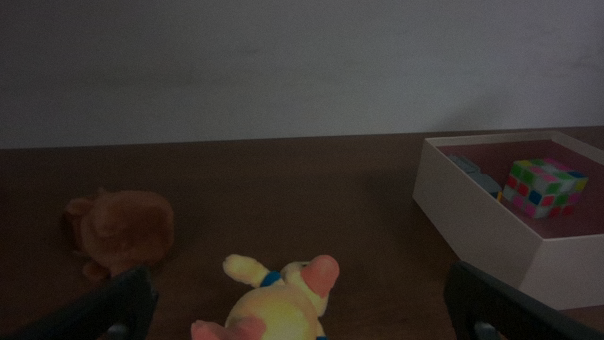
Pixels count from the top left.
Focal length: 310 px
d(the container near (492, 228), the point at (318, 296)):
17.0 cm
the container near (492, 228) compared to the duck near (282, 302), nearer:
The duck
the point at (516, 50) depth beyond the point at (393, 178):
9.6 cm
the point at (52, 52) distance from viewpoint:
49.6 cm
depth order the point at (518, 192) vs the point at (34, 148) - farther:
The point at (34, 148)
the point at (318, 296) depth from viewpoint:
25.0 cm
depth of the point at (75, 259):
33.2 cm
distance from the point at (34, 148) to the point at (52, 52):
19.1 cm
